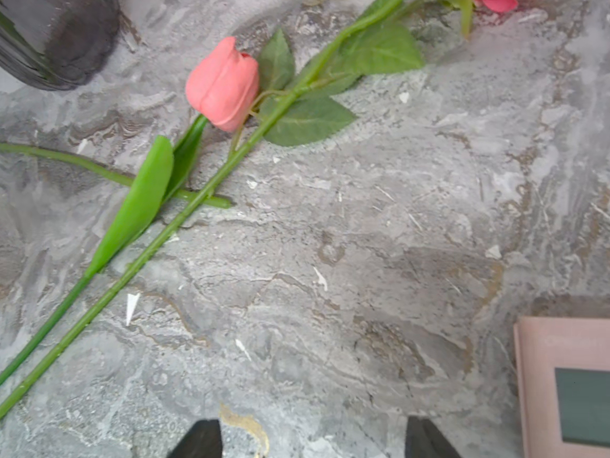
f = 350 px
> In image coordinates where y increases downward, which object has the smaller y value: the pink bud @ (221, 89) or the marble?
The pink bud
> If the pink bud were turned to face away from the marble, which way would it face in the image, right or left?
Left
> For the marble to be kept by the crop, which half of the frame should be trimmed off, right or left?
Left
